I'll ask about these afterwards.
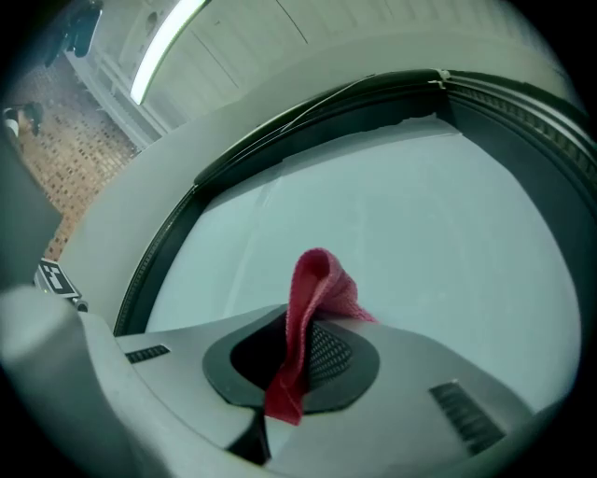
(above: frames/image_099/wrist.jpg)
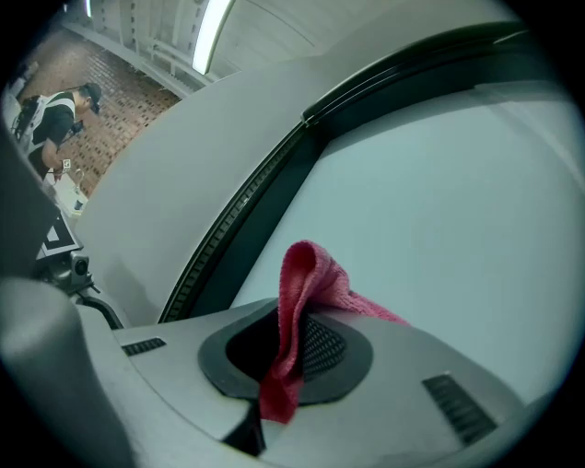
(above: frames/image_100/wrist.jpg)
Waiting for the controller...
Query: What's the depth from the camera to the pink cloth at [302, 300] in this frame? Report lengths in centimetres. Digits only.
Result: 8.6
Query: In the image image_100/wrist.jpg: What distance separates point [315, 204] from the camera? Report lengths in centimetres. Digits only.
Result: 21.7
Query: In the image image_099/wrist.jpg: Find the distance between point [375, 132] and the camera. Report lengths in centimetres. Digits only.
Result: 24.9
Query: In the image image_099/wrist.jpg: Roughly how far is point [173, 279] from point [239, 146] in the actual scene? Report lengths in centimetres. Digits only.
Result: 43.4
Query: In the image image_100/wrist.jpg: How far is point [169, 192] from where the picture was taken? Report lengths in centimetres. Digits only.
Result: 22.7
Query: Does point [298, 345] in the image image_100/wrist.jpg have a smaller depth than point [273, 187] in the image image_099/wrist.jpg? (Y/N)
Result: Y
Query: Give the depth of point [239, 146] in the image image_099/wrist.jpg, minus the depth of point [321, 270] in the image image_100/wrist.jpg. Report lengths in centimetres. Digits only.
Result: 27.1
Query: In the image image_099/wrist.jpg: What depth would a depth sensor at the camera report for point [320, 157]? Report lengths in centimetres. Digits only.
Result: 28.4
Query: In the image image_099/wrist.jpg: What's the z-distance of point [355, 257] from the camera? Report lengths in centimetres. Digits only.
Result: 12.9
